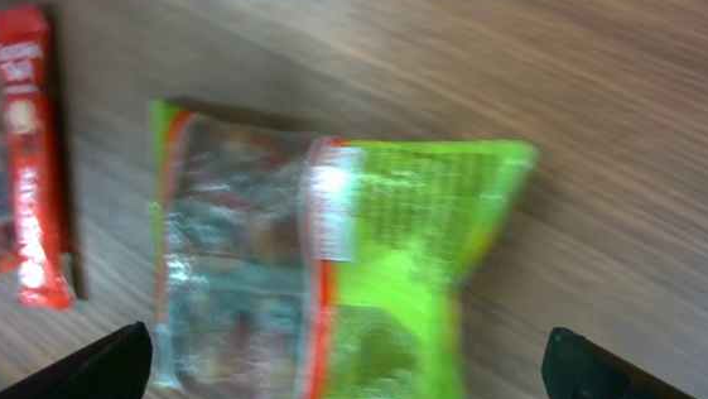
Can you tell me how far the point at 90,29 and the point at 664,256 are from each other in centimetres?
27.1

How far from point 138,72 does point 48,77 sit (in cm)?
5.3

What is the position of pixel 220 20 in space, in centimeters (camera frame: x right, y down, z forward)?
(-6.0, -8.0, 18.1)

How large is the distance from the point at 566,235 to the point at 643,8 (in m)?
0.084

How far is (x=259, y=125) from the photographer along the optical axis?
0.183 m

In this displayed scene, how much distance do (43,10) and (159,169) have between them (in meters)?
0.104

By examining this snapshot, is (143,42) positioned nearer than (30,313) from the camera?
Yes

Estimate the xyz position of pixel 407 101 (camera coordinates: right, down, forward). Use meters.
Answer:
(0.021, -0.040, 0.166)

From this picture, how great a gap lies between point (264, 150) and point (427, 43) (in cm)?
8.0

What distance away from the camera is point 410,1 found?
0.160m

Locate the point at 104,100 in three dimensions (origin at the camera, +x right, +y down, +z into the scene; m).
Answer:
(-0.126, -0.050, 0.202)

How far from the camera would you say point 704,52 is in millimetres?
140

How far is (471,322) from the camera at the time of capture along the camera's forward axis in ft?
0.565

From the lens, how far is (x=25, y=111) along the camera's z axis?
0.204m

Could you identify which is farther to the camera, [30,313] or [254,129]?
[30,313]

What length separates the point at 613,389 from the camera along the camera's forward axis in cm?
7.1

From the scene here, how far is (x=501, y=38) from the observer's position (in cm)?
15.4

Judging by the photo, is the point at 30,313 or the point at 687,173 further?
the point at 30,313

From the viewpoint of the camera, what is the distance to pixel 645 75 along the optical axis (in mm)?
145

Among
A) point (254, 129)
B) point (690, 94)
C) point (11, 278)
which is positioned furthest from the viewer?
point (11, 278)

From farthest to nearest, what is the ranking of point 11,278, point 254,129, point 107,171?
point 11,278 → point 107,171 → point 254,129

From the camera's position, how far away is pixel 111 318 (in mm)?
220

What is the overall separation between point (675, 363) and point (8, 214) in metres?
0.317
